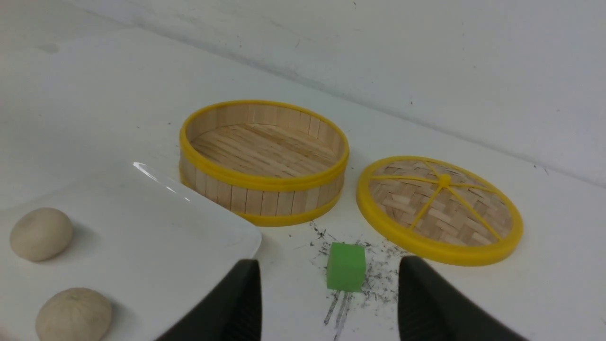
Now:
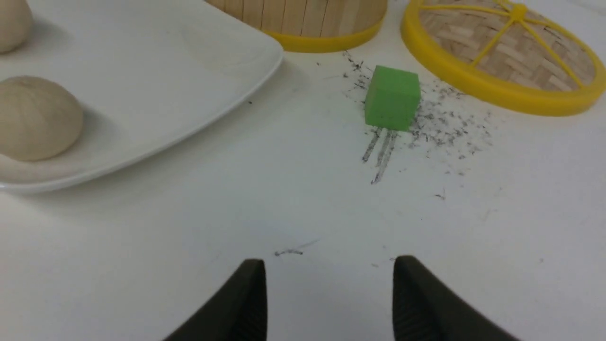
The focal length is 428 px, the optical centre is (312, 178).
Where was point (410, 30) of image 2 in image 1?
[362, 199]
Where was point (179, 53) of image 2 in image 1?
[182, 241]
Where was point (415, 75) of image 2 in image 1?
[362, 247]
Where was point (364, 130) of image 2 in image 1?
[326, 295]
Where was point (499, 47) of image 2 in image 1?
[430, 212]
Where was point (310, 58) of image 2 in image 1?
[284, 232]
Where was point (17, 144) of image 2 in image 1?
out of view
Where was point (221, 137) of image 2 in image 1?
hidden
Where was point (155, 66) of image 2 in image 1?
[163, 255]
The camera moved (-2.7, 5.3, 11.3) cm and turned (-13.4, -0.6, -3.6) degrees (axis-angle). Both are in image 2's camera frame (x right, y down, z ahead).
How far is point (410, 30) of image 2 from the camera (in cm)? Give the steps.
Match in image 1: (362, 199)
Lens distortion: small
Without the rotation = (362, 199) rotated by (13.4, 0.6, 3.6) degrees = (369, 101)
Disparity in y = 101 - 30 = 71 px
Pixels from centre = 101 - 178 = -77 px
Depth = (focal length * move down - pixels from centre * move ahead) / disparity = (428 * 5.3 - (-77) * 11.3) / 71 = (2268.4 - (-870.1)) / 71 = 3138.5 / 71 = 44.2 cm
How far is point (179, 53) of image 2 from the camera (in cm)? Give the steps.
Match in image 1: (182, 241)
Lens distortion: small
Without the rotation = (182, 241) rotated by (13.4, 0.6, 3.6) degrees = (187, 132)
Disparity in y = 132 - 53 = 79 px
Pixels from centre = 132 - 178 = -46 px
Depth = (focal length * move down - pixels from centre * move ahead) / disparity = (428 * 5.3 - (-46) * 11.3) / 79 = (2268.4 - (-519.8)) / 79 = 2788.2 / 79 = 35.3 cm
